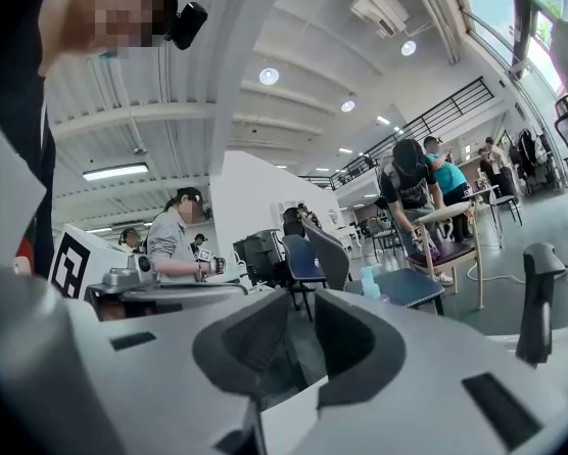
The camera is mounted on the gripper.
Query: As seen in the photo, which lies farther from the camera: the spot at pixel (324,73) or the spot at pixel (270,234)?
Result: The farther one is the spot at pixel (324,73).
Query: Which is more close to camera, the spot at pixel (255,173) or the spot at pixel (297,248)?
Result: The spot at pixel (297,248), I think.
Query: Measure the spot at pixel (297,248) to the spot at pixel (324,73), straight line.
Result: That's roughly 19.5 ft.
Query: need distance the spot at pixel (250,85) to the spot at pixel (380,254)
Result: Roughly 20.5 ft.
